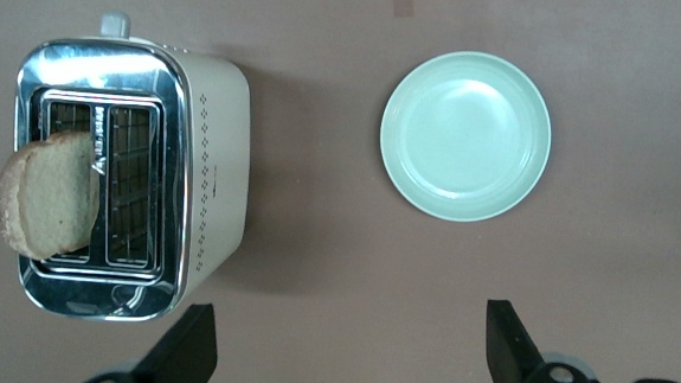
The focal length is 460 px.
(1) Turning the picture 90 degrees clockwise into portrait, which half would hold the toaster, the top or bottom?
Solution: top
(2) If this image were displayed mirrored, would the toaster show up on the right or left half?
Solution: right
